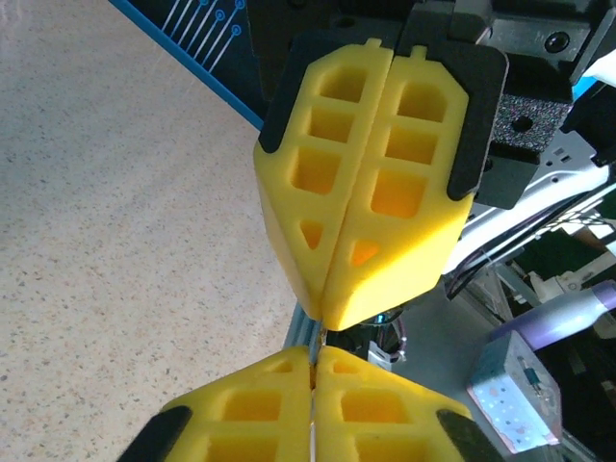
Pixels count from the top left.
Figure out whether the surface at 112,405 or the surface at 315,256 is nearer the camera.
[1] the surface at 112,405 [2] the surface at 315,256
Answer: 2
Figure out whether the surface at 59,200 or the surface at 259,167 is nearer the camera.
[1] the surface at 259,167 [2] the surface at 59,200
Answer: 1
Figure out whether the surface at 519,134 or the surface at 431,115 is nearer the camera.
[1] the surface at 431,115 [2] the surface at 519,134
Answer: 1
Estimate the camera's range to the surface at 208,174.
[1] 52 cm [2] 102 cm
Answer: 1
Using depth, how far is the surface at 208,174 from the surface at 519,134?
[1] 21 cm [2] 45 cm [3] 98 cm
Answer: 2
